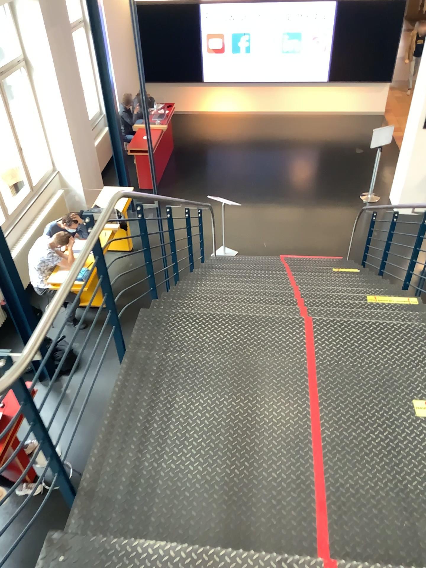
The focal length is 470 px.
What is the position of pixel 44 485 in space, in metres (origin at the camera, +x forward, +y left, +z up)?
(2.01, 0.72, -0.89)

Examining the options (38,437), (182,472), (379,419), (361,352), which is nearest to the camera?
(38,437)

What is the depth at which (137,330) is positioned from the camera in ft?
10.2

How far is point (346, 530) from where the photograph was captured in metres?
2.04

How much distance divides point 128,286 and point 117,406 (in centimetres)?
84

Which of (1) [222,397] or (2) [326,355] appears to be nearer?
(1) [222,397]

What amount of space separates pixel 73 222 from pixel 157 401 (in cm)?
108

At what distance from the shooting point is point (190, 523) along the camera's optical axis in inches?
80.6

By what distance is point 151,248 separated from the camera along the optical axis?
3.69m

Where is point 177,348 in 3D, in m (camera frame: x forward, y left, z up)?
(2.92, 0.21, -0.44)

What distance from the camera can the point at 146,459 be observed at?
234 cm

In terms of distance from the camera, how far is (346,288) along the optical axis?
4.21 m

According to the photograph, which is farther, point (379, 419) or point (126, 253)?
point (126, 253)

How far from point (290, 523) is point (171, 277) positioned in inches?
105

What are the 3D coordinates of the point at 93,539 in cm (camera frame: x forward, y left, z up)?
(192, 49, -107)

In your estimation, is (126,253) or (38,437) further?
(126,253)

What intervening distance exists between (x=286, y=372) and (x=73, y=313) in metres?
1.25

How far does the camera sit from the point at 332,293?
3.98m

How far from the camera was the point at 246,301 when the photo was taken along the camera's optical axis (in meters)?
3.44

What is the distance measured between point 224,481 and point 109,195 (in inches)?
61.1

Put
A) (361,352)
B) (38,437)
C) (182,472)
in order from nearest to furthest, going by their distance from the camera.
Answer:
(38,437), (182,472), (361,352)

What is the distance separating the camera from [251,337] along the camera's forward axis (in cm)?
297

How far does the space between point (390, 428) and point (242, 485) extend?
2.72 ft
